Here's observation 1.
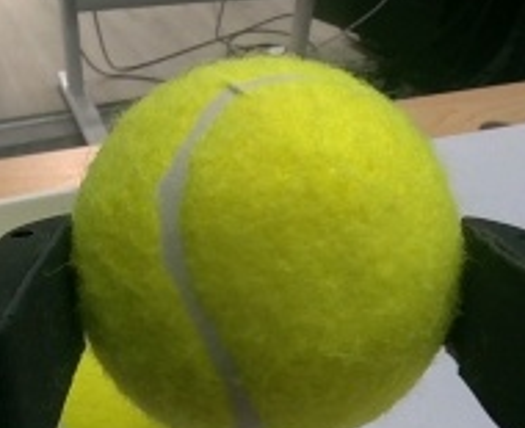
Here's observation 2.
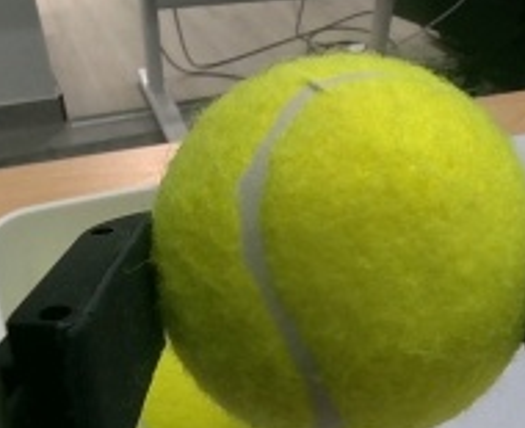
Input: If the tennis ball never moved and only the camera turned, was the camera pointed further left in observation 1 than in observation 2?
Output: no
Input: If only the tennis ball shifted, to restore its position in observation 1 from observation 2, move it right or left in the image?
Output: left
